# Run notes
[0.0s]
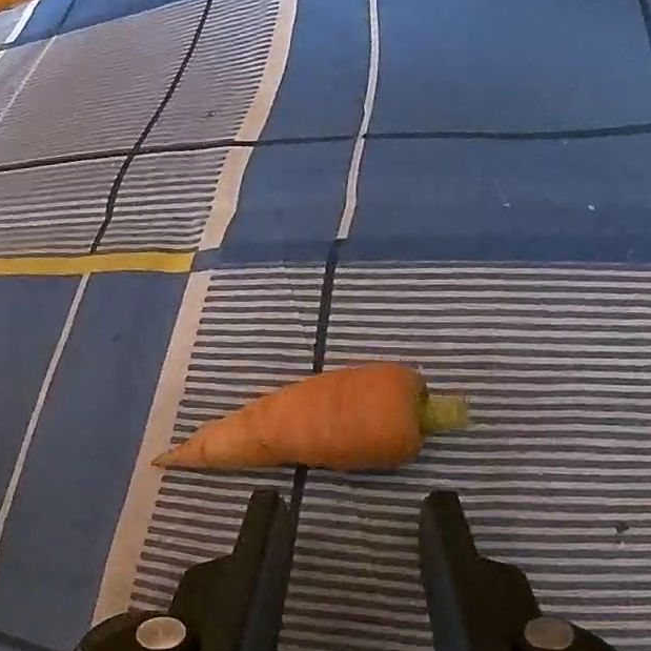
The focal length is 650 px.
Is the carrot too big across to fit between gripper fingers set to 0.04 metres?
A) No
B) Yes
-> A
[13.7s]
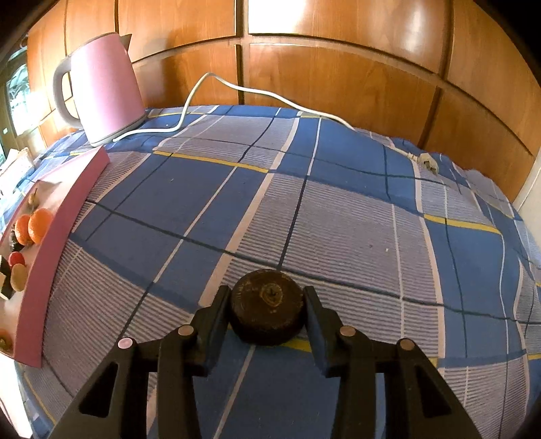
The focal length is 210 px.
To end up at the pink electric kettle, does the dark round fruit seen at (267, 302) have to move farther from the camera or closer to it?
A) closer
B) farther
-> B
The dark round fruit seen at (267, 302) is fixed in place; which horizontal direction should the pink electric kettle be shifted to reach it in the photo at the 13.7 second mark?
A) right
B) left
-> A
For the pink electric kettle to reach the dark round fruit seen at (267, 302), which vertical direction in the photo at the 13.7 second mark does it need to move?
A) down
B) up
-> A
